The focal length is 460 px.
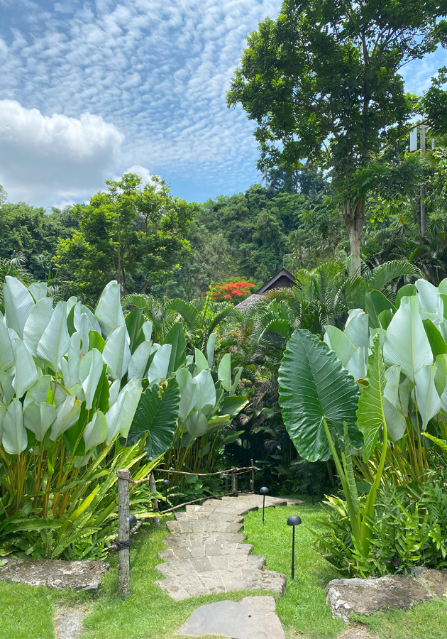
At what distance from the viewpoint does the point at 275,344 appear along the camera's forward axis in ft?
28.6

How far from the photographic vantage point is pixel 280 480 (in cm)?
1033

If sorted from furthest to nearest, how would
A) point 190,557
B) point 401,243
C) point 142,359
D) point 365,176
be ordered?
point 401,243 → point 365,176 → point 142,359 → point 190,557

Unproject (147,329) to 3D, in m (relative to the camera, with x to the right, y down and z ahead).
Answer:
(-0.94, 0.12, 5.64)

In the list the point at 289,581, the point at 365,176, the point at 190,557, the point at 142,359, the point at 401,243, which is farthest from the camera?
the point at 401,243

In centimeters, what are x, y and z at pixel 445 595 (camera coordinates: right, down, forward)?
(142, 175, 292)

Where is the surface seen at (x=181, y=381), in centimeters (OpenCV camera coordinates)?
(-54, 79, 587)

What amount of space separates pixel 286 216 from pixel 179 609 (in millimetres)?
37139

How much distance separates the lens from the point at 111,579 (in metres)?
3.65

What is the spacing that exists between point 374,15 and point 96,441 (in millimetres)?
13451

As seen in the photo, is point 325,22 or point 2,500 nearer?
point 2,500

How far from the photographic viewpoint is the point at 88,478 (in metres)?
3.91

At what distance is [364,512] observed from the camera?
10.9 ft

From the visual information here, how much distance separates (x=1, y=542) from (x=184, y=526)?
2.09 m

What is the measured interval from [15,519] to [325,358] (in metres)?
2.78

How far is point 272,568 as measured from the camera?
398 centimetres

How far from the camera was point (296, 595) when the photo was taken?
10.8 ft

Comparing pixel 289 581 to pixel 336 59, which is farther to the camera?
pixel 336 59

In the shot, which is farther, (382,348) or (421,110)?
(421,110)

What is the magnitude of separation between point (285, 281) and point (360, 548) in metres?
18.8

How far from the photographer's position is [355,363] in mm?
4039

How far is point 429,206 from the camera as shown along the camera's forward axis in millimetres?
15992

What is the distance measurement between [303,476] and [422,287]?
19.8 feet
